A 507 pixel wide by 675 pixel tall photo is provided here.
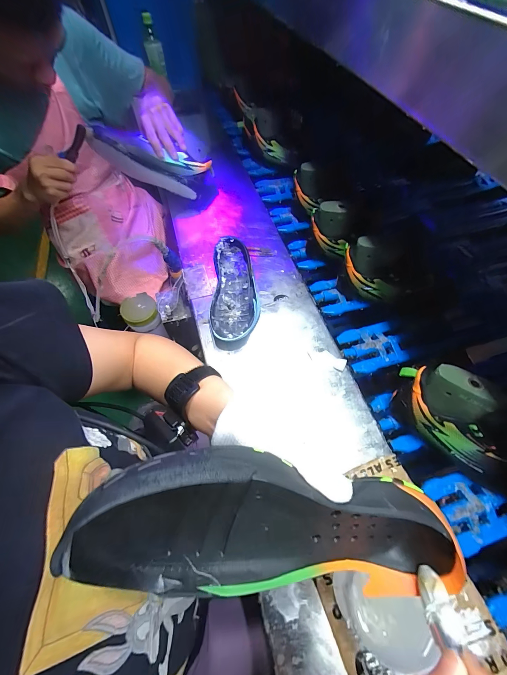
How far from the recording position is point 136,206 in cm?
78.6

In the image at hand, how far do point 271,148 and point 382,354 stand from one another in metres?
0.696

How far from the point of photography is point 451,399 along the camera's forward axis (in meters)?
0.366

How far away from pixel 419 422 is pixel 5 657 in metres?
0.463

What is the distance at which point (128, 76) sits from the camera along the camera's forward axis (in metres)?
0.638

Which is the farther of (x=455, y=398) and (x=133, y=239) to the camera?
(x=133, y=239)

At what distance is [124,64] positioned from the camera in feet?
2.019

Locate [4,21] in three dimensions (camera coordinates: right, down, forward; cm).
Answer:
(-33.4, -42.5, 36.3)

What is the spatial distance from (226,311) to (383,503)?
397 millimetres

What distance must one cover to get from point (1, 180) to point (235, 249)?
529mm

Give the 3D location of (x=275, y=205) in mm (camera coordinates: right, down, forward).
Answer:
(65, -383, 783)

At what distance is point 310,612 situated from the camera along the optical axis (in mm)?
314

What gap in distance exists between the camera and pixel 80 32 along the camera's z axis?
1.764 feet

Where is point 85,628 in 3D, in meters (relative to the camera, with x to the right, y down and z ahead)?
(-0.095, 0.165, 0.152)

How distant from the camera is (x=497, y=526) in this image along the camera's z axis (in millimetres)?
391

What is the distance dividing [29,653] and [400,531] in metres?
0.248

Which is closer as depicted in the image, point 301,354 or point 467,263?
point 301,354

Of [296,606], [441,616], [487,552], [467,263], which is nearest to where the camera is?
[441,616]

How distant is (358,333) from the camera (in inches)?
21.73

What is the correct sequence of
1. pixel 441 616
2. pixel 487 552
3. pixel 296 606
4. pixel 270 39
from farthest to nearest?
1. pixel 270 39
2. pixel 487 552
3. pixel 296 606
4. pixel 441 616

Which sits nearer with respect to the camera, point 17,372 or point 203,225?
point 17,372

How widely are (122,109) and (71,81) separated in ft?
0.401

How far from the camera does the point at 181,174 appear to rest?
0.615 m
